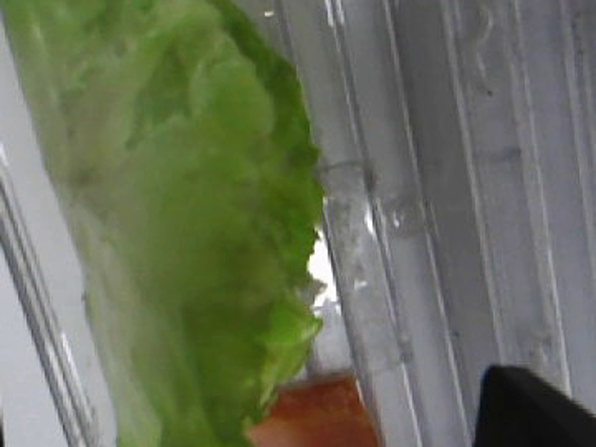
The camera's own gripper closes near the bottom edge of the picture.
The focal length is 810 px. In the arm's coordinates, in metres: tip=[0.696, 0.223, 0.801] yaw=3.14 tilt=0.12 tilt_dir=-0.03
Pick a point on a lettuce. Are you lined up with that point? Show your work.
Lettuce: pixel (169, 118)
Where the gripper would land: (235, 428)
Error right in the image ≈ -0.012 m
Error up in the image ≈ 0.043 m
Image right, in the arm's axes = (cos(yaw), sin(yaw)) = (cos(3.14), sin(3.14)) = (-1.000, 0.002)
Image up, in the arm's axes = (-sin(yaw), cos(yaw)) = (-0.002, -1.000)
Move = error right * image right + error up * image up = -0.012 * (-1.000, 0.002) + 0.043 * (-0.002, -1.000) = (0.012, -0.043) m
Target = tip + move = (0.696, 0.223) + (0.012, -0.043) = (0.708, 0.180) m
Distance to move = sqrt(0.012^2 + (-0.043)^2) = 0.045 m
Lined up (within 0.02 m)? 0.045 >= 0.02, so no
